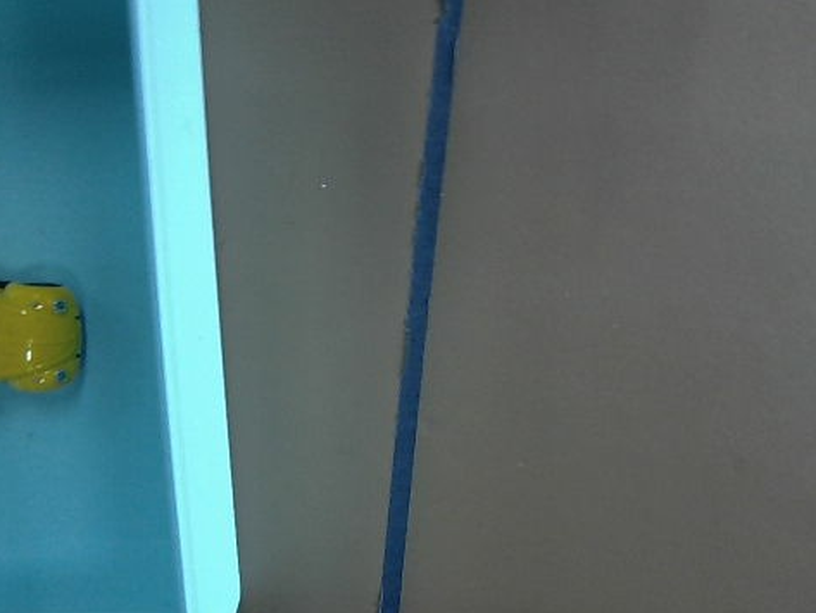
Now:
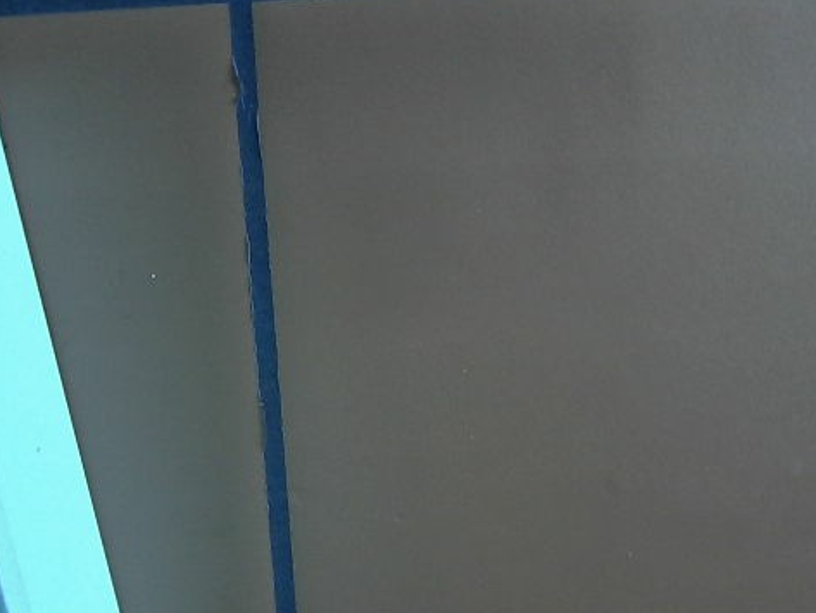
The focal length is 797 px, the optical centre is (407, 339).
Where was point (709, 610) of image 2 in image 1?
[813, 602]
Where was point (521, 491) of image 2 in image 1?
[650, 456]
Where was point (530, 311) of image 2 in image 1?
[693, 278]
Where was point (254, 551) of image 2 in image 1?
[375, 475]
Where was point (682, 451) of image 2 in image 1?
out of view
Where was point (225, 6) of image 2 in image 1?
out of view
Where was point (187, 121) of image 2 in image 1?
[384, 35]
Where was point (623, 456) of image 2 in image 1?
[757, 437]
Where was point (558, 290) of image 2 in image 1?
[724, 262]
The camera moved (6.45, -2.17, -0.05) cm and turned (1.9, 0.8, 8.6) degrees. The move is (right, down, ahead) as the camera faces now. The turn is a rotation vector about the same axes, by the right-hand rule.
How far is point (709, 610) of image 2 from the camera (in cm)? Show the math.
Same point in image 1: (813, 602)
Lens distortion: small
Corrected for the turn = (813, 602) rotated by (-1.9, -0.8, -8.6) degrees = (840, 566)
Parallax in x = 840 - 709 = 131 px
Pixels from centre = 840 - 407 = 433 px
Depth = (focal length × move right - pixels from centre × move ahead) / parallax = (797 × 6.45 - 433 × (-0.05)) / 131 = (5140.65 - (-21.65)) / 131 = 5162.3 / 131 = 39.4 cm
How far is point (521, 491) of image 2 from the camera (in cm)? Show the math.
Same point in image 1: (650, 456)
Lens distortion: small
Corrected for the turn = (650, 456) rotated by (-1.9, -0.8, -8.6) degrees = (656, 446)
Parallax in x = 656 - 521 = 135 px
Pixels from centre = 656 - 407 = 249 px
Depth = (focal length × move right - pixels from centre × move ahead) / parallax = (797 × 6.45 - 249 × (-0.05)) / 135 = (5140.65 - (-12.45)) / 135 = 5153.1 / 135 = 38.2 cm
